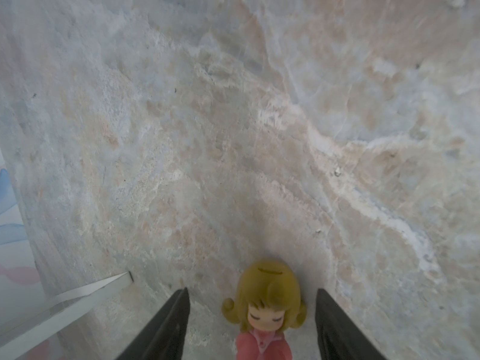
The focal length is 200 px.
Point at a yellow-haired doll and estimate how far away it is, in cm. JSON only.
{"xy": [268, 308], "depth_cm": 10.1}
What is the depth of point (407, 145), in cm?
9.1
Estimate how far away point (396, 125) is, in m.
0.091
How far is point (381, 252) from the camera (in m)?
0.103
